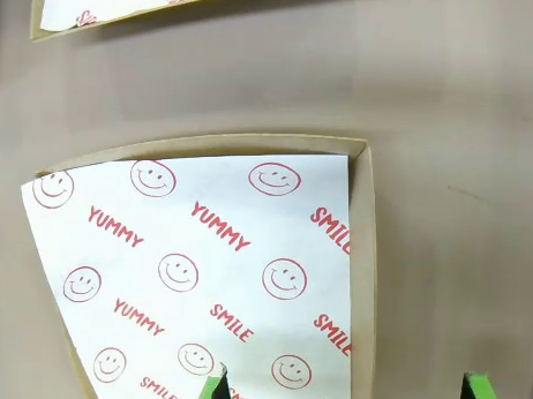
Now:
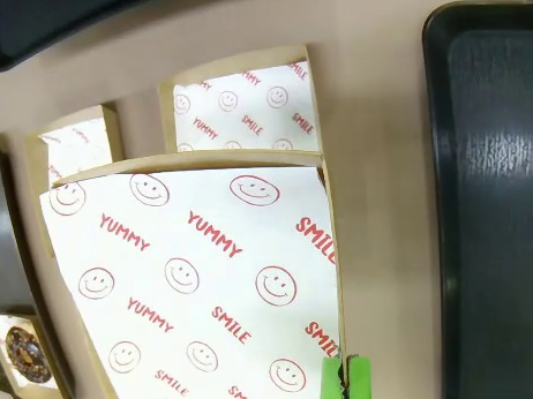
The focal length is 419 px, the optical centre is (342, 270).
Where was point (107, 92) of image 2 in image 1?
out of view
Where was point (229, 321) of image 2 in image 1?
moved
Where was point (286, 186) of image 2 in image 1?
moved
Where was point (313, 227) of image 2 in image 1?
moved
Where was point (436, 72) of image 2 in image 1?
out of view
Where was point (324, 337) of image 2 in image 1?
moved
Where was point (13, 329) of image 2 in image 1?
out of view
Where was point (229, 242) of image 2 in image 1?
moved
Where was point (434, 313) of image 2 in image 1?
out of view
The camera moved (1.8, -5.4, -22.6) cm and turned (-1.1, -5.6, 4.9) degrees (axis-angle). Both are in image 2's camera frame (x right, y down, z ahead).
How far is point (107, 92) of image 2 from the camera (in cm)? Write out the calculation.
Same point in image 1: out of view, so can't triangulate
Depth by eye: about 33.8 cm
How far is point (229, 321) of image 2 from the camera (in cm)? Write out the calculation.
Same point in image 1: it moved, so can't triangulate
Depth by eye: about 16.4 cm
